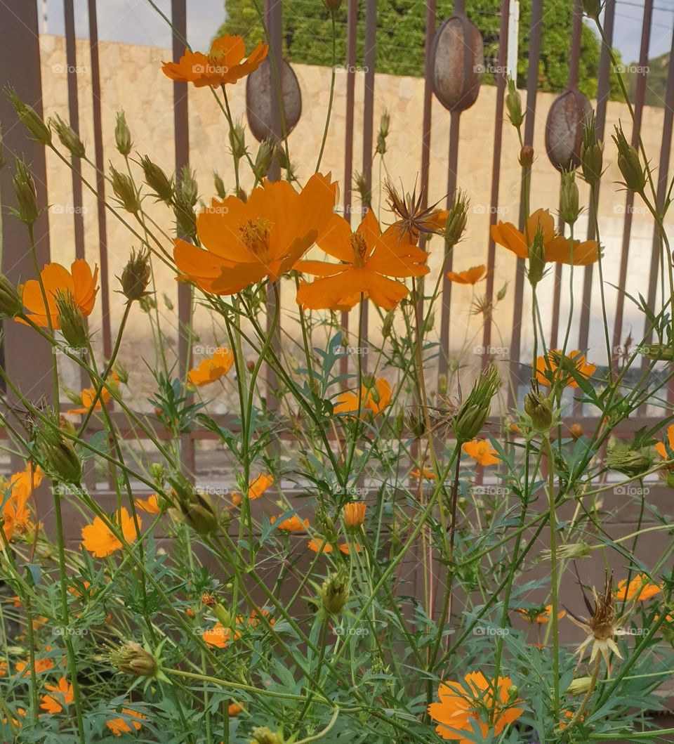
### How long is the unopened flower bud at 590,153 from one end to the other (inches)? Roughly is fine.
around 1 in

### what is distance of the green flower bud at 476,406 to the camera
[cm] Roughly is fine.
around 30 cm

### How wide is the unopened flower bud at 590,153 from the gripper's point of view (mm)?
around 8 mm

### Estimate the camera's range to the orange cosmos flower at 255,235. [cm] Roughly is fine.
around 32 cm

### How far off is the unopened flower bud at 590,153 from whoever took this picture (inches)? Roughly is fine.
around 14 in

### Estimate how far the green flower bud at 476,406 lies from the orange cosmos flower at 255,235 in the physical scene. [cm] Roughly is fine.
around 9 cm

